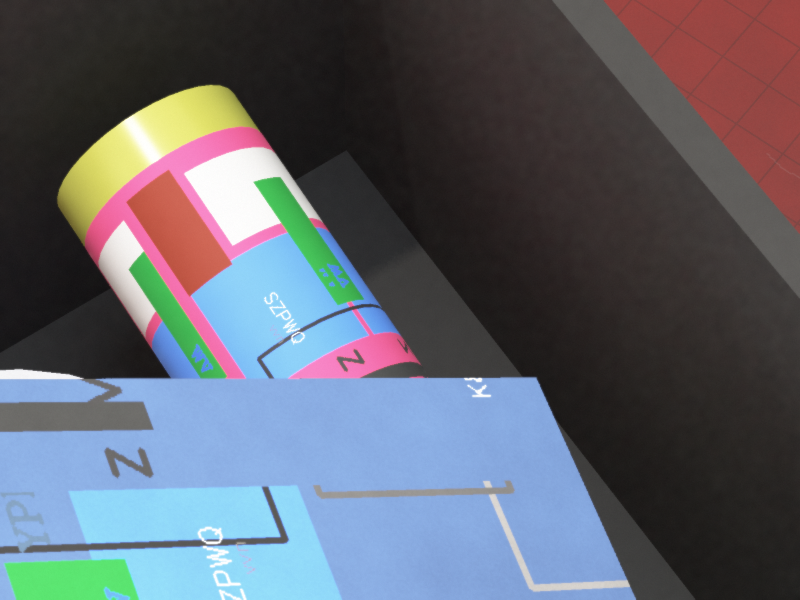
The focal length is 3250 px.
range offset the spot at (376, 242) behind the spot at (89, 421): 320 mm
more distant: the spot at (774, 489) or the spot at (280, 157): the spot at (280, 157)
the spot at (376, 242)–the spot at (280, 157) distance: 42 mm
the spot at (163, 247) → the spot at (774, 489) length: 178 mm
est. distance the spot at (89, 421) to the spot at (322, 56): 297 mm
